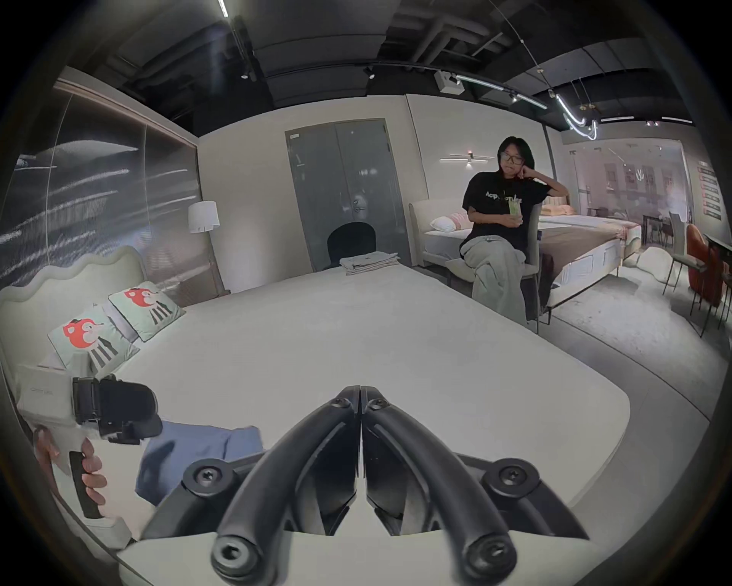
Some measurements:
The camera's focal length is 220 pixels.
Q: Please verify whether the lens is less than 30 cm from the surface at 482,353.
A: No.
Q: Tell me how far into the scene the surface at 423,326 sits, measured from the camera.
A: The depth is 50.3 cm.
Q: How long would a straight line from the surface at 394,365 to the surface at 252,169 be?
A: The distance is about 320.4 cm.
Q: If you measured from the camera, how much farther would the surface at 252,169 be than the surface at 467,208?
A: Just about 121.6 cm.
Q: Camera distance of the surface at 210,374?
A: It's roughly 43.0 cm from the lens.
